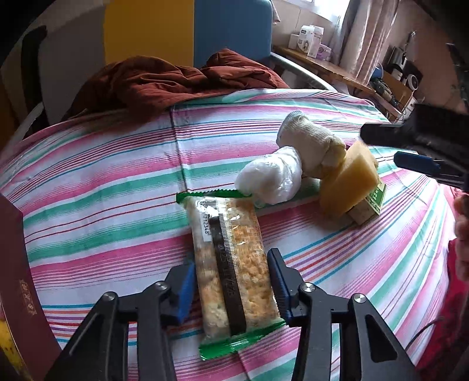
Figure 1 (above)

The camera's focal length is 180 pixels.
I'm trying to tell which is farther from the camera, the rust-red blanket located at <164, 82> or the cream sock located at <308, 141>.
rust-red blanket

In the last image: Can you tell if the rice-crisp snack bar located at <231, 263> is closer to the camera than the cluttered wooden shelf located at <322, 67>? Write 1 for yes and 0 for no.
1

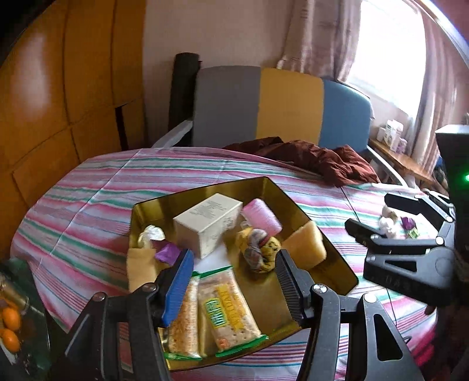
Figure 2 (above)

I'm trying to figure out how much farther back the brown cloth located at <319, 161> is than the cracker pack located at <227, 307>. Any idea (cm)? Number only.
27.8

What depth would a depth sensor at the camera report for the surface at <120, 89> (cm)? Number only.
81.0

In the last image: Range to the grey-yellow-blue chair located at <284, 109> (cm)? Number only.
87.7

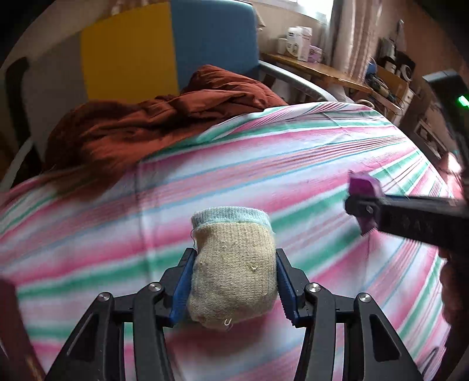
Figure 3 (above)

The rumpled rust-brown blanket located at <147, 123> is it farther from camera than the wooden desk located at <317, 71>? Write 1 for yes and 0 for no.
0

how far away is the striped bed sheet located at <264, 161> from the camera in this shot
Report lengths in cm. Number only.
20.5

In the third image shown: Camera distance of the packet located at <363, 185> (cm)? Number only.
13.3

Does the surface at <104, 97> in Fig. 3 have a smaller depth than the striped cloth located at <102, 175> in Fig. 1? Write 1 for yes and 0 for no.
0

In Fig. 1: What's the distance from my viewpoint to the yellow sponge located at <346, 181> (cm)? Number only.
13.1

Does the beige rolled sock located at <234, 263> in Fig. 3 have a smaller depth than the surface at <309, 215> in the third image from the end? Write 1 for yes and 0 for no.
1

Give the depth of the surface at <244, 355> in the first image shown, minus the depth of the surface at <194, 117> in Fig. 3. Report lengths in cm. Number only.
-10.9

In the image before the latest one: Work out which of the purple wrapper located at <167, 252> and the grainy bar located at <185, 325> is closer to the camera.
grainy bar

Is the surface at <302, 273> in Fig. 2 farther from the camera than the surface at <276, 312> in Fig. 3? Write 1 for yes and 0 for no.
0

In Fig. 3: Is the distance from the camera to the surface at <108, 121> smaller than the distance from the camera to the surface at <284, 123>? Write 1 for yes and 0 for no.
1

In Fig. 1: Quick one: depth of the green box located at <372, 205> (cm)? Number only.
14.1

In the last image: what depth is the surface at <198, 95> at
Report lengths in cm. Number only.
20.9

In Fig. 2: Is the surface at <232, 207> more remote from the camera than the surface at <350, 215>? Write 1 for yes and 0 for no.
0

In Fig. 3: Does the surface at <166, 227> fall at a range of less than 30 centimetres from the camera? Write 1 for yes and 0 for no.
1

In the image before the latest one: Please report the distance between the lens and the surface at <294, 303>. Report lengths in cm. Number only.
7.6

